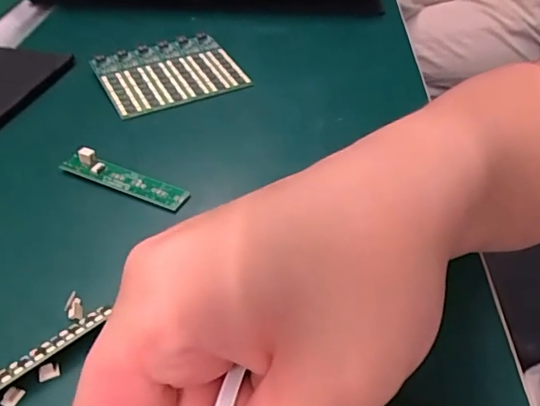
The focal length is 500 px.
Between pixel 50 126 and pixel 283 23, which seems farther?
pixel 283 23

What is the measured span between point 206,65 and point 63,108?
114mm

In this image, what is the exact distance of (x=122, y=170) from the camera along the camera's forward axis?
0.999ft

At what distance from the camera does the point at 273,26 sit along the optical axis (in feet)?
1.573

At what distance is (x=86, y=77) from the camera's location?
39.0 centimetres

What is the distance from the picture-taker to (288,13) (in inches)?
19.68

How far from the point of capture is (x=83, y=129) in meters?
0.337

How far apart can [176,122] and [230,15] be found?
0.193 metres

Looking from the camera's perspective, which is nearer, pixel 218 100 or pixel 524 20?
pixel 218 100

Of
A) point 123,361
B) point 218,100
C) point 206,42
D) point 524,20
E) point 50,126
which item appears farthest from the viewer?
point 524,20

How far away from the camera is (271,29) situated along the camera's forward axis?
470 millimetres

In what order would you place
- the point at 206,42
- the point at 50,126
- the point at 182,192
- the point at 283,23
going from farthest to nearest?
the point at 283,23 → the point at 206,42 → the point at 50,126 → the point at 182,192

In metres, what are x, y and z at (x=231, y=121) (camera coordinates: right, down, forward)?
(-0.028, -0.058, 0.357)

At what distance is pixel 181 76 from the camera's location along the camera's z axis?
0.389 meters

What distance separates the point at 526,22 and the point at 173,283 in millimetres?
913

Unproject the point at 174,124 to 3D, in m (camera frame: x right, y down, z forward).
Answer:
(-0.067, -0.055, 0.350)

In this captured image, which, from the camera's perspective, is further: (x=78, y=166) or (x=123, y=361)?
(x=78, y=166)

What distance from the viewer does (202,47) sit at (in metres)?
0.420

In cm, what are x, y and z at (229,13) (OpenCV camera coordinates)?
(-4.1, -18.8, 50.2)

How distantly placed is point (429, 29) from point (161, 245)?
0.931 metres

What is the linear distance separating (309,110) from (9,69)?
0.848 feet

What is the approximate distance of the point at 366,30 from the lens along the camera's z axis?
476mm

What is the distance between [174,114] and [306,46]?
0.148 metres
